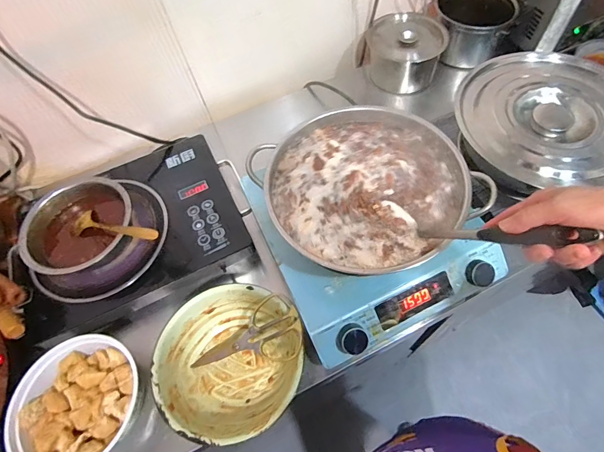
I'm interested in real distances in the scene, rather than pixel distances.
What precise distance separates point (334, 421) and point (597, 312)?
1072 mm

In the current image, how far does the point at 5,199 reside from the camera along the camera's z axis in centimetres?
77.5

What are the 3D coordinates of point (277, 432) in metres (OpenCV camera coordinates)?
(-0.079, 0.713, 1.279)

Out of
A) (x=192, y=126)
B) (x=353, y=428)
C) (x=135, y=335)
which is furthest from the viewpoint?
(x=353, y=428)

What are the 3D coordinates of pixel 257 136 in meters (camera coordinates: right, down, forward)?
(-0.113, -0.235, 0.945)

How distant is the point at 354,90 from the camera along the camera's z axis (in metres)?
0.99

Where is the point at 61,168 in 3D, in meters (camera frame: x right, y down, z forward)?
(-0.514, -0.126, 0.806)

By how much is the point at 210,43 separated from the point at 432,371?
121.8 cm

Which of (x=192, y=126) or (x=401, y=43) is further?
(x=192, y=126)

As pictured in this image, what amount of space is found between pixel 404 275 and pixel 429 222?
88 mm

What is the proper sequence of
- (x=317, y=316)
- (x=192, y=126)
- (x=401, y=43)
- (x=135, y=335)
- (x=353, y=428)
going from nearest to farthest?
(x=317, y=316)
(x=135, y=335)
(x=401, y=43)
(x=192, y=126)
(x=353, y=428)

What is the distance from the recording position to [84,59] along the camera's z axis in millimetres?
659

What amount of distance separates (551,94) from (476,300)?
99.0 cm

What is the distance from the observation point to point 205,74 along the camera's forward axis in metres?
0.79

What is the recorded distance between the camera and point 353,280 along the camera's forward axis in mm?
549

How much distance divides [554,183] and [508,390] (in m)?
1.01

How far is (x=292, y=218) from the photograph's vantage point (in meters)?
0.54

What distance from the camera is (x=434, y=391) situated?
124.1 centimetres

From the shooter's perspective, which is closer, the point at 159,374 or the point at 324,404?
the point at 159,374

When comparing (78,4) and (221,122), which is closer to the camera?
(78,4)

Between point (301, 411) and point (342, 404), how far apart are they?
0.14 m

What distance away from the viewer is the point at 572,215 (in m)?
0.31

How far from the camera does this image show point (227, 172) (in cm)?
72.4
